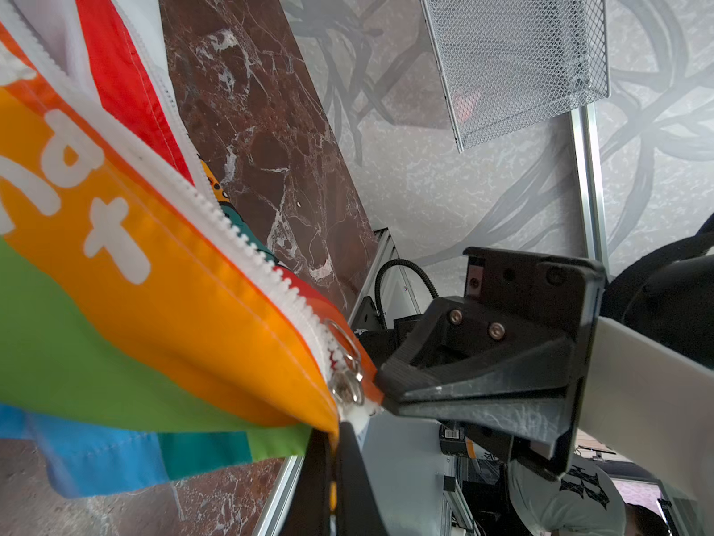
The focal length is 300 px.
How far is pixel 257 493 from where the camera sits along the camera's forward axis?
271 mm

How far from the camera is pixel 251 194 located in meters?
0.33

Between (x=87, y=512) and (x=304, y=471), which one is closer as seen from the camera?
(x=304, y=471)

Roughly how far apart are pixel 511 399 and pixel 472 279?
0.07m

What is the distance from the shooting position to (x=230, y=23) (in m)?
0.35

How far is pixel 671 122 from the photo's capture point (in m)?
0.49

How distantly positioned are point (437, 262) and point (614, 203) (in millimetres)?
319

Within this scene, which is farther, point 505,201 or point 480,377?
point 505,201

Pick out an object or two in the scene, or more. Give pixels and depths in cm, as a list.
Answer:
- metal slider [345,385]: 10.3 cm

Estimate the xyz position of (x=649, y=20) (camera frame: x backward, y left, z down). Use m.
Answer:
(-0.440, -0.394, -0.314)

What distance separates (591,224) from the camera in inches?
22.44

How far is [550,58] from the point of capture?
451 mm

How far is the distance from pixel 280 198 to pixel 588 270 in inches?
12.70

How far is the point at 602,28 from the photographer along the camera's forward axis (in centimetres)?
40.5

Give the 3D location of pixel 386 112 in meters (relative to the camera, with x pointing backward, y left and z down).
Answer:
(-0.581, -0.053, -0.278)

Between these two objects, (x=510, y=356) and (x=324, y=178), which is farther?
(x=324, y=178)

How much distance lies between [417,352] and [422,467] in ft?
2.00

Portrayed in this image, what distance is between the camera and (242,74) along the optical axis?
0.36 metres
